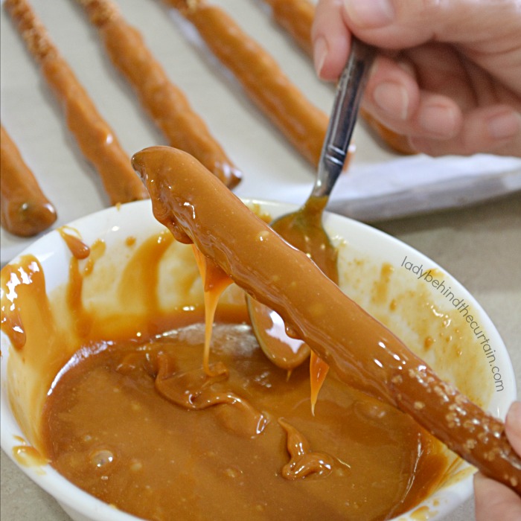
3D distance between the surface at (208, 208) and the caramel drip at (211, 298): 3.6 centimeters
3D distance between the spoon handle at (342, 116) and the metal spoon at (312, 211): 3.5 centimeters
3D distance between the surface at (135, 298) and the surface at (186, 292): 1.8 centimeters
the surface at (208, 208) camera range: 29.0 centimeters
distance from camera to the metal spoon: 35.4 centimeters
